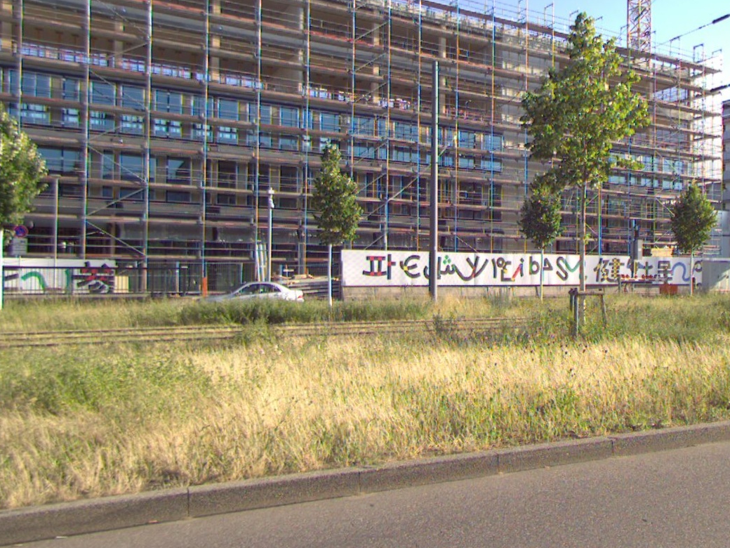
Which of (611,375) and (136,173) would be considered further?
(136,173)

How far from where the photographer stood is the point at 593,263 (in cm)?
4823

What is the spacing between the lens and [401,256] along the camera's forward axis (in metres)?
42.6

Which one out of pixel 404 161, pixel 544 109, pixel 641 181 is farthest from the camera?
pixel 641 181

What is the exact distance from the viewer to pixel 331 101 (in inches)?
1892

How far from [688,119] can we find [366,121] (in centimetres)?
3281

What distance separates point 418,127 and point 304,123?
928 centimetres

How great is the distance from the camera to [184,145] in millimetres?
43434

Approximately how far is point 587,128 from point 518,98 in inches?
58.0

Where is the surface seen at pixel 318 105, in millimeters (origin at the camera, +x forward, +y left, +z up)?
(49200, 3061, 11345)

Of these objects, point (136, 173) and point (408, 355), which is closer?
point (408, 355)

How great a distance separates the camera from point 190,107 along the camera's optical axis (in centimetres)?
4287

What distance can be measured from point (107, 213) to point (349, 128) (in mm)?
15310

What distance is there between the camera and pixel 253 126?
47312mm

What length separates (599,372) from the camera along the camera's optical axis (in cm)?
699

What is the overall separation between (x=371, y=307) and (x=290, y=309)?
2.63 meters

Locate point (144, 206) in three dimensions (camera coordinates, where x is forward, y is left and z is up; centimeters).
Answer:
(4387, 1278, 391)

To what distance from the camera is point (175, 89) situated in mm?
42548

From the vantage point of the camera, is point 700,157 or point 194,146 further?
point 700,157

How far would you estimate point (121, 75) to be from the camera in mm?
43196

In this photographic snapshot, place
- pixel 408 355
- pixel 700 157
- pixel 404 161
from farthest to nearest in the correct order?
1. pixel 700 157
2. pixel 404 161
3. pixel 408 355

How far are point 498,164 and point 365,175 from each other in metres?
12.2

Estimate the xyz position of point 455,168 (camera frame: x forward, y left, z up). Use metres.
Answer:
(49.88, -6.66, 7.35)
